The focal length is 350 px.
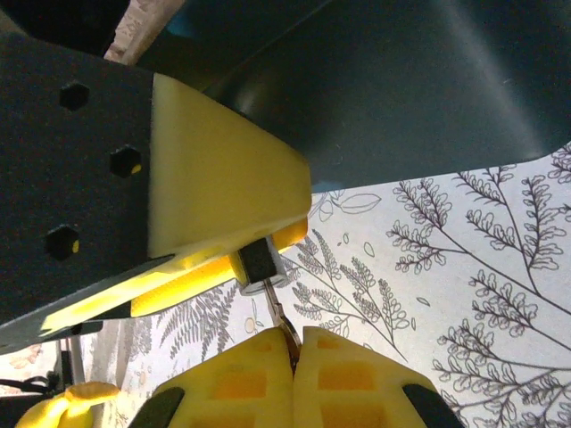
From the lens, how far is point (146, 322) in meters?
0.29

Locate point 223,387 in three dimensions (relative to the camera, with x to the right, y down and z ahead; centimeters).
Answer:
(-1.3, 3.5, 7.1)

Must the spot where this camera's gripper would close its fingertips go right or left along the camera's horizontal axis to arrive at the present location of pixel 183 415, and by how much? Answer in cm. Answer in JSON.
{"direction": "left", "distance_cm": 1.8}

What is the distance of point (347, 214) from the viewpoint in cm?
14.9

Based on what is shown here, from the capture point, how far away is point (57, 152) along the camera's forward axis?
0.210ft

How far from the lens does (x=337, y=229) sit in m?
0.15

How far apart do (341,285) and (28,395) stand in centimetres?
44.7

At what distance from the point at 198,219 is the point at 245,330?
13.3 cm

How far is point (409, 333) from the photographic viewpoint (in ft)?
0.38

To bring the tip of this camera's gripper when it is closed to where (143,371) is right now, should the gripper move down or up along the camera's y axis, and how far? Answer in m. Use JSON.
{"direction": "down", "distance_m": 0.088}

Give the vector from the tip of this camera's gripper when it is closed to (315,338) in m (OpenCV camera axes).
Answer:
(0.005, -0.006, -0.010)

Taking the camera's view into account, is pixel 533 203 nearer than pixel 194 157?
No

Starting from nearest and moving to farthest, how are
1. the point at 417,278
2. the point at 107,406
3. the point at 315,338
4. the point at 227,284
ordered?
1. the point at 315,338
2. the point at 417,278
3. the point at 227,284
4. the point at 107,406

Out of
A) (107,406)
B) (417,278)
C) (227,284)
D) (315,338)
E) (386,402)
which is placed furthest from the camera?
(107,406)

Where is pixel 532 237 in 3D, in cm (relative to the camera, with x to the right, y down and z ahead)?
(6.7, 0.7, 9.5)

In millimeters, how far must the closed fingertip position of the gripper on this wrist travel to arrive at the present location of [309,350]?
18

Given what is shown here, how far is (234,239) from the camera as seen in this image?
0.07m

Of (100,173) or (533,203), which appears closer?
(100,173)

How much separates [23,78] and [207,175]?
0.131 feet

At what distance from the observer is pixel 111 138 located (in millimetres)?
65

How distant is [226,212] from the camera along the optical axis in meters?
0.07

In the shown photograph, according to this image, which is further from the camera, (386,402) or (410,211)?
(410,211)

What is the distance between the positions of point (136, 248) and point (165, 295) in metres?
0.05

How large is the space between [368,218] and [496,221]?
0.155 feet

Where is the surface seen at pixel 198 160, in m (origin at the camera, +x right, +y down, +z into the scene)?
(-0.017, -0.010, 0.067)

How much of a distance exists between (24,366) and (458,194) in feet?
2.72

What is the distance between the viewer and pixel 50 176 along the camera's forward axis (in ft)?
0.21
